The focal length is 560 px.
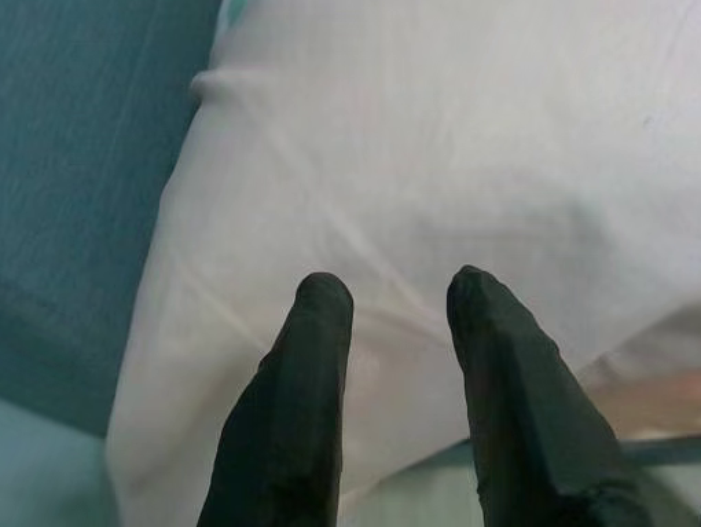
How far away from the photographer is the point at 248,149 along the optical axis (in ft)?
0.632

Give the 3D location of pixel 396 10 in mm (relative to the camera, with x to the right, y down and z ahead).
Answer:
(15, -85, 185)

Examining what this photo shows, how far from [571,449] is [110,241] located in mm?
220

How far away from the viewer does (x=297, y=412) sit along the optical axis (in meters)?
0.069

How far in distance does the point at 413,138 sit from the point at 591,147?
51 millimetres

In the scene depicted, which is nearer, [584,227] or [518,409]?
[518,409]

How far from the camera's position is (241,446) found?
67 millimetres

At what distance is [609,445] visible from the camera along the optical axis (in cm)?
6.6

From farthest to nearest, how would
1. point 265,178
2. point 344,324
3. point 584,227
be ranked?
point 265,178
point 584,227
point 344,324

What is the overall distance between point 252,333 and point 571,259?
102 millimetres

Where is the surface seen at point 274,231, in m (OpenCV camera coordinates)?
(-0.025, -0.010, 0.183)

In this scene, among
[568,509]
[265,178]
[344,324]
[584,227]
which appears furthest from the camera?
[265,178]

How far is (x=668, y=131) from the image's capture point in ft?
0.507

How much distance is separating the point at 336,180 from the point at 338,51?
1.87 inches

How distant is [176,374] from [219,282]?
0.124 ft

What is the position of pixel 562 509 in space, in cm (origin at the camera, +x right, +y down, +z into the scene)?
(2.3, 2.7, 6.2)

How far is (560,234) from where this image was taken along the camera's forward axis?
0.153 metres

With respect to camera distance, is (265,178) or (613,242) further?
(265,178)

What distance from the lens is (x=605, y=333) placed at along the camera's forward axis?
0.521 ft

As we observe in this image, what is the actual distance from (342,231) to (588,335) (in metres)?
0.076

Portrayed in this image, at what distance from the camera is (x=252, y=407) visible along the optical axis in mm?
71

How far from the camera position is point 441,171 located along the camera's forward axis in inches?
6.46

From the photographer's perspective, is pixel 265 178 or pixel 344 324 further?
pixel 265 178
